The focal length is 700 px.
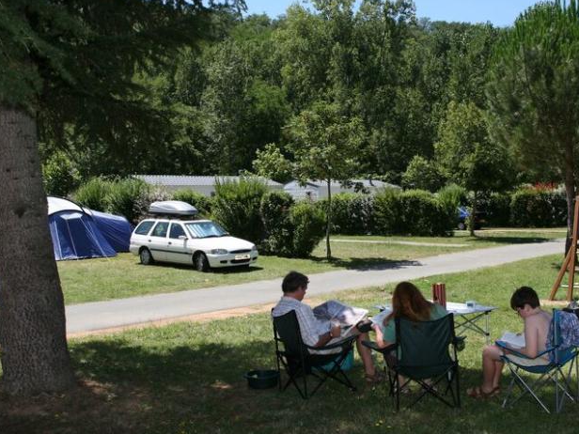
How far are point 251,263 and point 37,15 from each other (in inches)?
560

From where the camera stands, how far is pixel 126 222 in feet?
81.2

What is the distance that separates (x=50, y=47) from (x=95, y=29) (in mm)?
2120

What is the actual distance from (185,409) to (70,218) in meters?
17.0

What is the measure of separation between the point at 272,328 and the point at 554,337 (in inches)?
199

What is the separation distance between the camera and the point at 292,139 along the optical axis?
70.2 ft

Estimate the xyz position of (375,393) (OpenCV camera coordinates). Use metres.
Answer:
(0.82, 1.67, 6.61)

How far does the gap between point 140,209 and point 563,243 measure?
15.8 m

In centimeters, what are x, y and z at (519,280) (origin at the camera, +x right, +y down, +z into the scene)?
(495, 136, 1489)

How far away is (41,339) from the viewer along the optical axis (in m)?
6.58

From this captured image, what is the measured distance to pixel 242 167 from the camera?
61.5 m

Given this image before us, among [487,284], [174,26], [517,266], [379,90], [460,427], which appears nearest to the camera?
[460,427]

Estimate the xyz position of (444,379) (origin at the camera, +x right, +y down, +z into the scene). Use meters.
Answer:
(1.55, 1.62, 6.94)

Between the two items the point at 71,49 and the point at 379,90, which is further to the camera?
the point at 379,90

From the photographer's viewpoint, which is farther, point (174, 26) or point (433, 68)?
point (433, 68)

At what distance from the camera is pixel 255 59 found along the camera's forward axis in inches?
2869

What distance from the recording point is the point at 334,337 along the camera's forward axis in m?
6.62

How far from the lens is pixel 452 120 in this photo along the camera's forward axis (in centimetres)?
2919

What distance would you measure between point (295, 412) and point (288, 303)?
1.07m

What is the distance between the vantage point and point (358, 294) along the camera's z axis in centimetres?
1373

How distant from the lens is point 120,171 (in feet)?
28.9

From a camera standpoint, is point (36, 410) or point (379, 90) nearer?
point (36, 410)

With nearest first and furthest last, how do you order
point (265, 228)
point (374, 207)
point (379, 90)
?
1. point (265, 228)
2. point (374, 207)
3. point (379, 90)
